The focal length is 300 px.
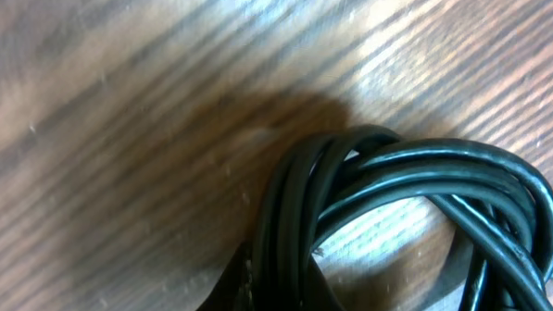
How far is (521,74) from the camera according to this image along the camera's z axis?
8.7 cm

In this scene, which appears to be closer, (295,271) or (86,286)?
(295,271)

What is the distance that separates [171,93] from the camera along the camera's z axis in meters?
0.082

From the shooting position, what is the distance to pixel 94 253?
0.094 meters

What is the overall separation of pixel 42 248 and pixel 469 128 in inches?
5.34

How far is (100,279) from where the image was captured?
97 mm

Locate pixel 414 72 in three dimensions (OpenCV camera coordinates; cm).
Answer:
(3.9, -2.4, 8.5)

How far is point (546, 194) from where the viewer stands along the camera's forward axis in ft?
0.288

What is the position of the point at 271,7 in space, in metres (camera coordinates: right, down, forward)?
(-0.001, -0.038, 0.077)

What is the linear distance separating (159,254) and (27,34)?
70mm

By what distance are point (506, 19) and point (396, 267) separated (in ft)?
0.272

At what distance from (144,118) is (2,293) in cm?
7.4

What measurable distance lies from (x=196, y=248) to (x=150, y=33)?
6.4cm

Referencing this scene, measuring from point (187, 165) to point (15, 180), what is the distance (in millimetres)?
49

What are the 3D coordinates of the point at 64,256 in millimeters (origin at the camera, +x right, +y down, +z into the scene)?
(-66, 31, 94)

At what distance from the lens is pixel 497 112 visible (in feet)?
0.294

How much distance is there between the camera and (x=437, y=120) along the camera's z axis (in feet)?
0.292

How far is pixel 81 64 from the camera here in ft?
0.257

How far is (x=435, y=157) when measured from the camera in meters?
0.084
